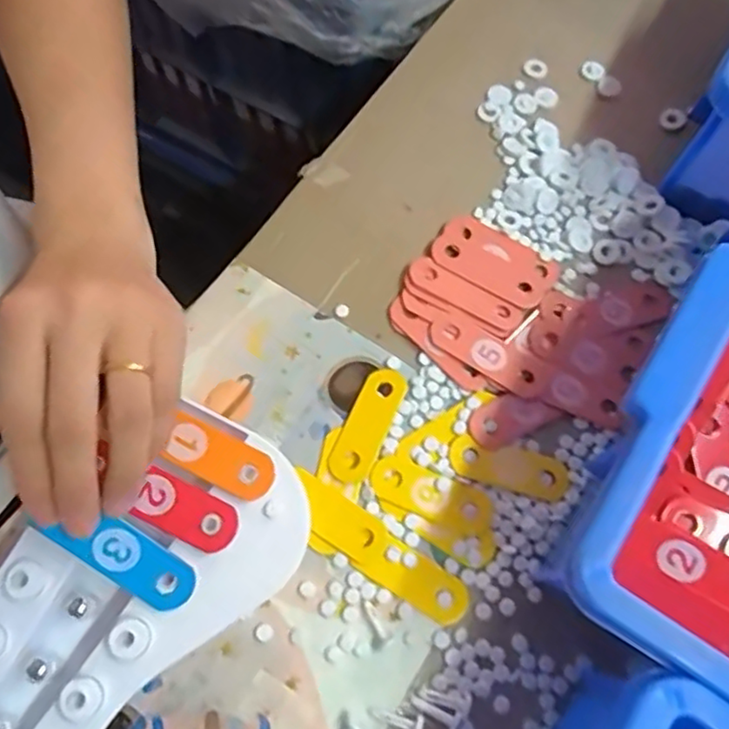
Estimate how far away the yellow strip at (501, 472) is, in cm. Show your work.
Edges: (449, 450), (569, 485)
Actual size: about 6.6 cm
Size in pixels = sqrt((569 - 449)^2 + (485 - 450)^2) = 125 px
Focal length: about 640 px
Distance = focal length * actual size / size in pixels = 640 * 6.6 / 125 = 33.8 cm
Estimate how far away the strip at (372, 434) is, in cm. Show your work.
Edges: (394, 370), (338, 481)
Actual size: about 6.6 cm
Size in pixels = sqrt((394 - 338)^2 + (481 - 370)^2) = 124 px
Distance = focal length * actual size / size in pixels = 640 * 6.6 / 124 = 34.1 cm
